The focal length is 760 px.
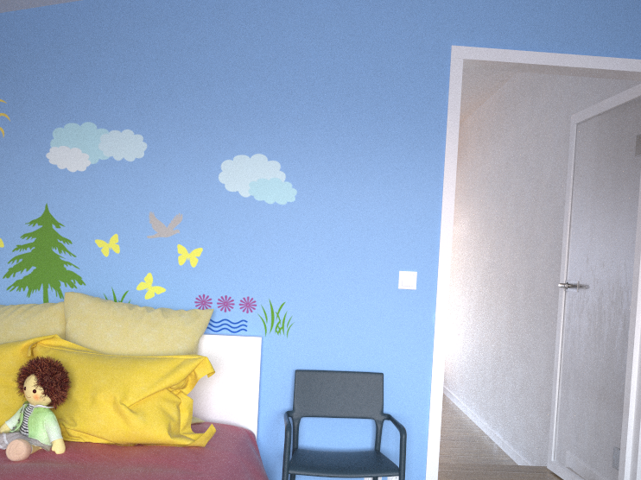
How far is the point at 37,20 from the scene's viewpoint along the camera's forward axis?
3409 mm

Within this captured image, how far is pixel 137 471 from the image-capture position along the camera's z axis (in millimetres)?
2331

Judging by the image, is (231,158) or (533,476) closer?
(231,158)

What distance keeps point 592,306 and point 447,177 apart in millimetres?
1209

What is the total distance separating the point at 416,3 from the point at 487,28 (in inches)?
13.0

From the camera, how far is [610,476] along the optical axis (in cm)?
360

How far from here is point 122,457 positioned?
2509mm

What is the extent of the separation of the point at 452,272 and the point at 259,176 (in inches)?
224

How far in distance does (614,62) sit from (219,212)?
188 cm

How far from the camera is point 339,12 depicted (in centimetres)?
343

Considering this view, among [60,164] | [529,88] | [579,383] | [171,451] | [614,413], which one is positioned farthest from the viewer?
[529,88]

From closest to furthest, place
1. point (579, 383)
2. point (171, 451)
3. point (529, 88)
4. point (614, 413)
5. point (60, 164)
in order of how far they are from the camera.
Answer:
point (171, 451) → point (60, 164) → point (614, 413) → point (579, 383) → point (529, 88)

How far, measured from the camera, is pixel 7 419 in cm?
268

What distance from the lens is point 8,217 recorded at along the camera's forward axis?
133 inches

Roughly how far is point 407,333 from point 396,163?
757 mm

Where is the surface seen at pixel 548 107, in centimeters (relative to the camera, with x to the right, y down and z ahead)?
(163, -95, 550)

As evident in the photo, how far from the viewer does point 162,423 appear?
2.66m

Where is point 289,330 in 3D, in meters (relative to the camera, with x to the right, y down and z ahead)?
(-0.14, 0.40, 3.38)

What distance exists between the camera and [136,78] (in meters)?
3.41

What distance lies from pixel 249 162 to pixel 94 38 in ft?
2.74

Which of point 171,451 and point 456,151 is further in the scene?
point 456,151

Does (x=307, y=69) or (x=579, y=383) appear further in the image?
(x=579, y=383)

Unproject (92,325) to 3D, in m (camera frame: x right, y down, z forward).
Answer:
(-0.90, 0.34, 3.03)
